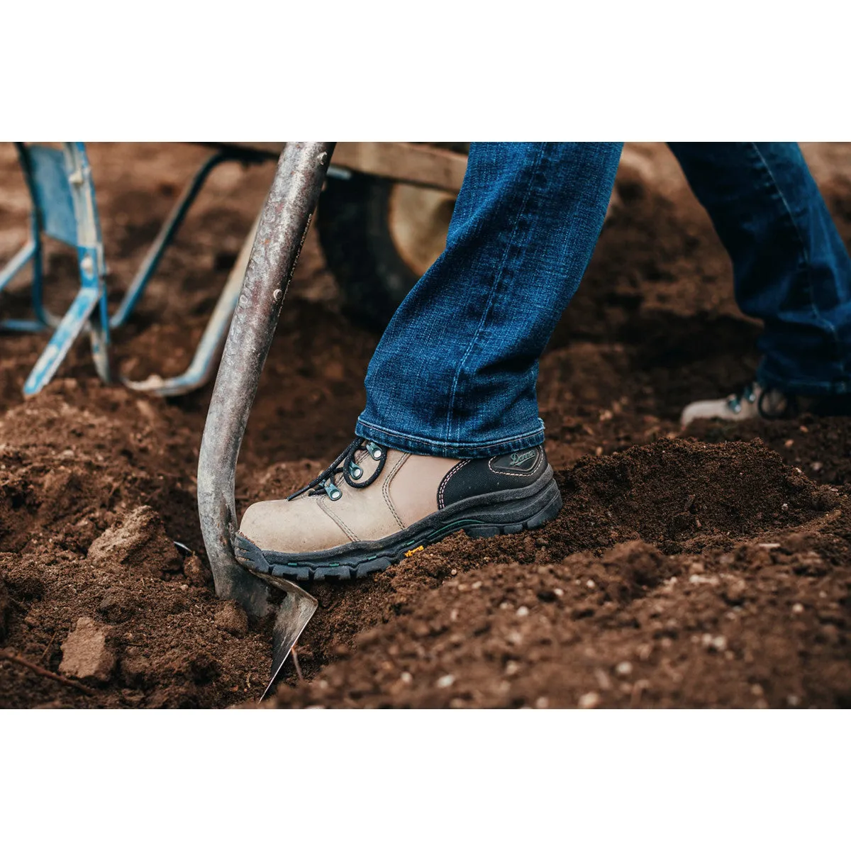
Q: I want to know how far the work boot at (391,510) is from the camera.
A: Approximately 1.047 meters.
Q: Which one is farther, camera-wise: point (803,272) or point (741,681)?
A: The farther one is point (803,272).
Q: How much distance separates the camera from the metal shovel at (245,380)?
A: 1.053 meters or so.
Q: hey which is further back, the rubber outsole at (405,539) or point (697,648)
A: The rubber outsole at (405,539).
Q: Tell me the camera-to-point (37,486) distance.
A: Roughly 1.159 meters from the viewpoint.
